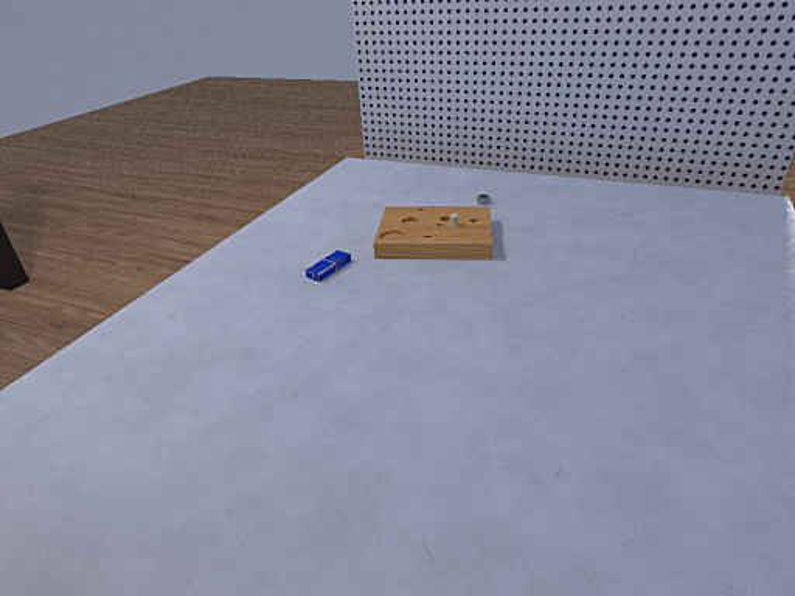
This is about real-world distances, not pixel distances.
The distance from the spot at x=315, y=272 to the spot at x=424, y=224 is 22.8cm.
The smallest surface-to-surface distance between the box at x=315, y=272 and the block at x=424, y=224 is 4.1cm.
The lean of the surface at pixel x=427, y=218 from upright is 89°.
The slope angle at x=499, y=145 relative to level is 90°.
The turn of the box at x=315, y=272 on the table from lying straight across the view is 54°.
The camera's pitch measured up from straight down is 57°.
